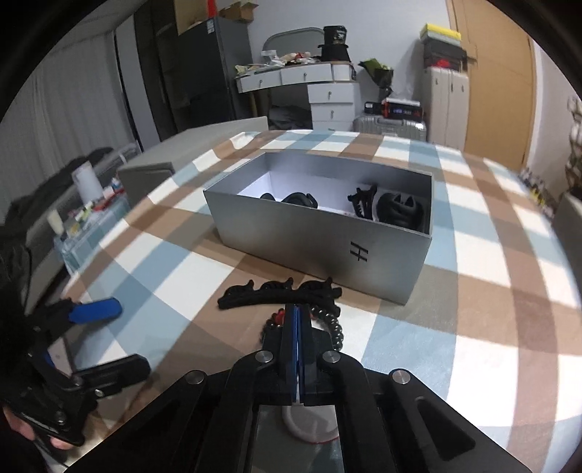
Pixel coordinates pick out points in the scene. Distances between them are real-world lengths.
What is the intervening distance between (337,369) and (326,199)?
0.641 ft

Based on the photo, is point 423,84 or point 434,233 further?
point 423,84

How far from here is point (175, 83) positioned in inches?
61.98

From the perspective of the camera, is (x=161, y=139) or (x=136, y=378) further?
(x=161, y=139)

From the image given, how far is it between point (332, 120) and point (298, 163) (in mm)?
1553

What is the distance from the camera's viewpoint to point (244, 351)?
0.139 m

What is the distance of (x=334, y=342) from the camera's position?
131 millimetres

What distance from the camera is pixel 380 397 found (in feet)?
0.203

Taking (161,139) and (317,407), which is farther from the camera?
(161,139)

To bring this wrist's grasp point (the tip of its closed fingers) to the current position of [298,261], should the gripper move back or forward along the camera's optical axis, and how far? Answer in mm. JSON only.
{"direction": "forward", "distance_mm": 48}

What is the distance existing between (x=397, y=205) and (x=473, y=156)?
1.416 ft

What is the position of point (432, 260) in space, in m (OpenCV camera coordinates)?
(0.121, 0.007, 0.175)

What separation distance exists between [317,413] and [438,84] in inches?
66.22

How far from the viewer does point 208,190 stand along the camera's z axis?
0.180 metres

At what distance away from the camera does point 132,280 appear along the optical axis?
0.202m

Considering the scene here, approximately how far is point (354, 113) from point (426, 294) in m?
1.634

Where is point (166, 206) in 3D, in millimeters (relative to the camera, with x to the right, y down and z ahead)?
(-218, -78, 324)

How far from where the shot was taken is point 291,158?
8.93 inches

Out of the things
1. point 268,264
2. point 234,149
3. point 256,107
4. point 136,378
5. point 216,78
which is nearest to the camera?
point 136,378

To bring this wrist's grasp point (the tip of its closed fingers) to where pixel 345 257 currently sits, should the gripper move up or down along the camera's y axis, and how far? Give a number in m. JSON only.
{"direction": "up", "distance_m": 0.033}

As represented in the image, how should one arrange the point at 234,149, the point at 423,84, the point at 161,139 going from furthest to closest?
the point at 161,139 → the point at 423,84 → the point at 234,149

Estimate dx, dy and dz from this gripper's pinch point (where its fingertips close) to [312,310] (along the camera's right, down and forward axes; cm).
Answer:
(0.9, 0.3, 2.1)

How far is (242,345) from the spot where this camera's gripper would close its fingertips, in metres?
0.050

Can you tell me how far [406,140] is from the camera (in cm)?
44.0

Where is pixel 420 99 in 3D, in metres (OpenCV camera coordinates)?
(1.040, -1.295, 1.360)

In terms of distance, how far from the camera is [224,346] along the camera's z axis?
14.3cm

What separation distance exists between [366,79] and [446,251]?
6.374ft
